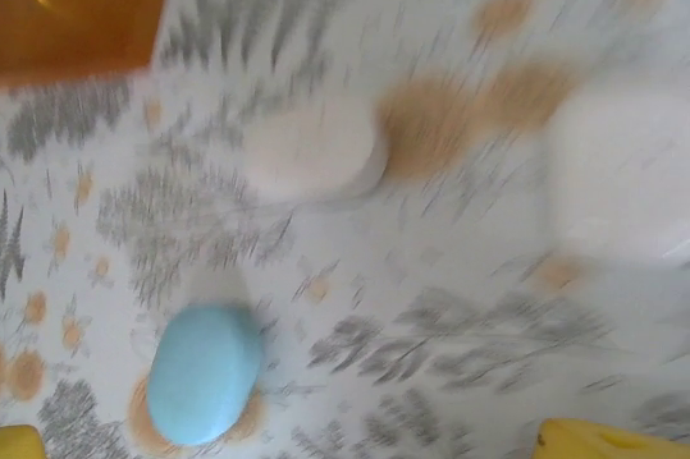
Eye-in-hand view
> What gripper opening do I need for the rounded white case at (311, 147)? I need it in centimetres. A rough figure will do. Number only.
4
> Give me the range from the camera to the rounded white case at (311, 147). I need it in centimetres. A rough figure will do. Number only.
20
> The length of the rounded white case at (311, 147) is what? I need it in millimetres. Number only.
60
